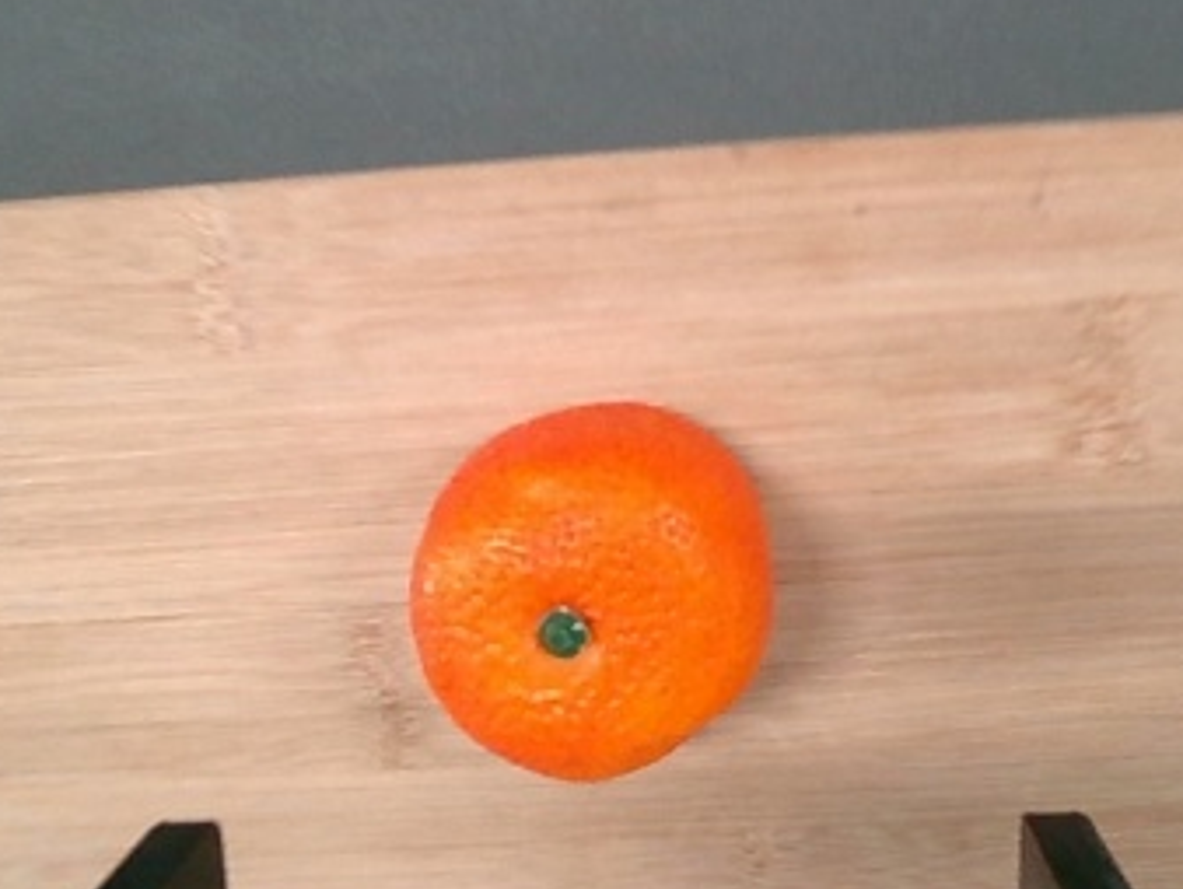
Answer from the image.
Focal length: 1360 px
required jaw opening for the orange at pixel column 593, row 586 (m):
0.065
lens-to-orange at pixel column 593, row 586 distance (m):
0.237
